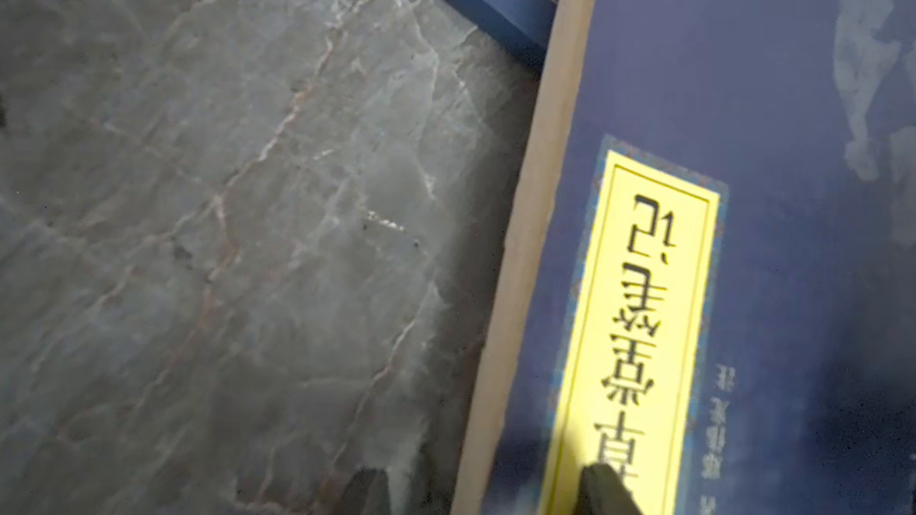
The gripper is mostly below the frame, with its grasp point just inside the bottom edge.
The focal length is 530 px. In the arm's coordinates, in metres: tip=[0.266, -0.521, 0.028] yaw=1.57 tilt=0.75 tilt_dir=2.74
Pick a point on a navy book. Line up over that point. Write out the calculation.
Navy book: pixel (737, 312)
Spot straight below the gripper: (469, 506)
Error right in the picture ≈ 0.057 m
Error up in the picture ≈ 0.031 m
Picture right, in the arm's axes = (cos(yaw), sin(yaw)) = (cos(1.57), sin(1.57)) = (0.001, 1.000)
Picture up, in the arm's axes = (-sin(yaw), cos(yaw)) = (-1.000, 0.001)
Move = error right × picture right + error up × picture up = 0.057 × (0.001, 1.000) + 0.031 × (-1.000, 0.001) = (-0.031, 0.057) m
Goal = tip + move = (0.266, -0.521) + (-0.031, 0.057) = (0.235, -0.464) m
Distance to move = √((-0.031)² + 0.057²) = 0.065 m
Already lined up (within 0.02 m)? 0.065 ≥ 0.02, so no
